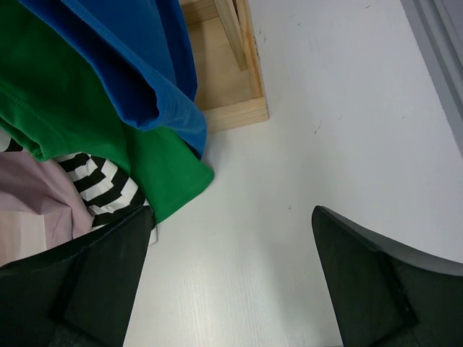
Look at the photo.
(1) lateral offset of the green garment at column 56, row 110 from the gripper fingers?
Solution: Close to 7.0 inches to the left.
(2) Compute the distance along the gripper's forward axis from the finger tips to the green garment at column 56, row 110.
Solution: 6.0 inches in the pointing direction.
